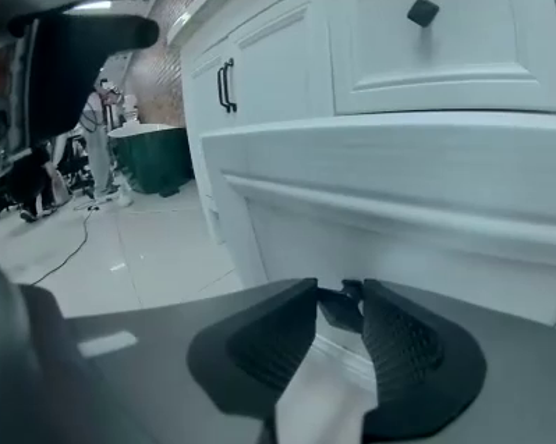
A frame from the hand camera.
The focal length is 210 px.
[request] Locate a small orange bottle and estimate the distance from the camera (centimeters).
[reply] not in this picture
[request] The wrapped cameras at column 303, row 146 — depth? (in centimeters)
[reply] not visible
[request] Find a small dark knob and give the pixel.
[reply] column 339, row 305
